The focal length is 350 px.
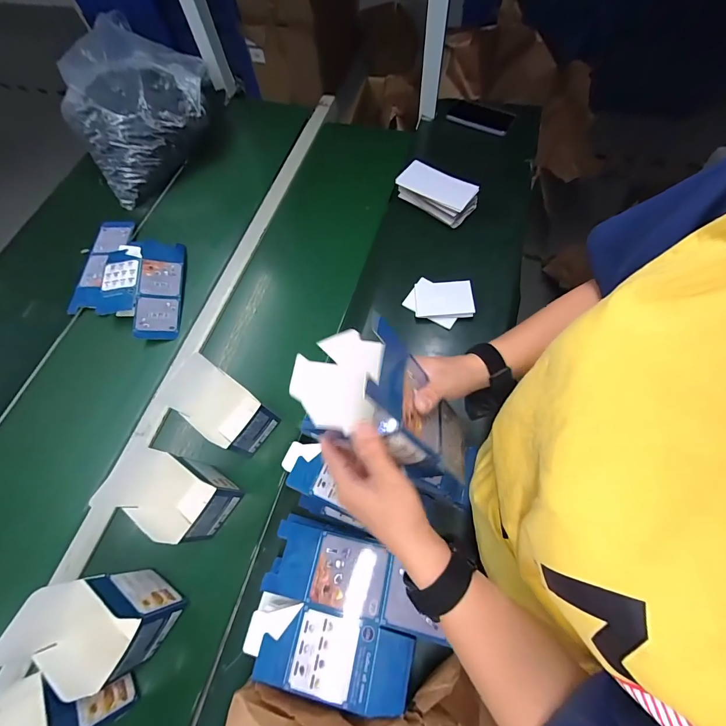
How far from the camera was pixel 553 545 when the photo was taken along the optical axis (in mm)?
209

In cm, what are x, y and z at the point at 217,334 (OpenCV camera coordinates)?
(-28.8, -5.6, 68.8)

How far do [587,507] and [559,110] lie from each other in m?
1.39

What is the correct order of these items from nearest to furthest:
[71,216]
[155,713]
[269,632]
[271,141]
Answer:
[269,632]
[155,713]
[71,216]
[271,141]

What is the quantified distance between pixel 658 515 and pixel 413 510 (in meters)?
0.15

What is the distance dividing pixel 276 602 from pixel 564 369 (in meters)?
0.42

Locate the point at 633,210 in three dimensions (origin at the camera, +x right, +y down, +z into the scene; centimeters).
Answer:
(25.7, -14.6, 33.0)

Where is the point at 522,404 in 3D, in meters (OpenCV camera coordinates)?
(0.139, 0.036, 0.302)

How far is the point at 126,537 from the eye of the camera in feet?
1.75

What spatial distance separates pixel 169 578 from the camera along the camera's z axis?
0.51 metres

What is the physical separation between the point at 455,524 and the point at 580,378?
1.203 feet

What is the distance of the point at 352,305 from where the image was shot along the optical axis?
0.73 meters

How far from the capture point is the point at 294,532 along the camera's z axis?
44.2cm

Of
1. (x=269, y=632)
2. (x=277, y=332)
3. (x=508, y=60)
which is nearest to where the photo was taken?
(x=269, y=632)

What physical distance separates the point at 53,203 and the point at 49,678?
0.87m

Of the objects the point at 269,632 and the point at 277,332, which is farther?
the point at 277,332

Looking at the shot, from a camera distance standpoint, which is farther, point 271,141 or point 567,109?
point 567,109

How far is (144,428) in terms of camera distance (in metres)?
0.60

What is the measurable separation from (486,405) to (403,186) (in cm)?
52.4

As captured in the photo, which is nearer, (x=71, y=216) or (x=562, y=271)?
(x=71, y=216)

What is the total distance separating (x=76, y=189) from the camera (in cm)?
78.7

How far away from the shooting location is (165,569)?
516 millimetres

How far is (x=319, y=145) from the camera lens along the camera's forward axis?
0.80 m
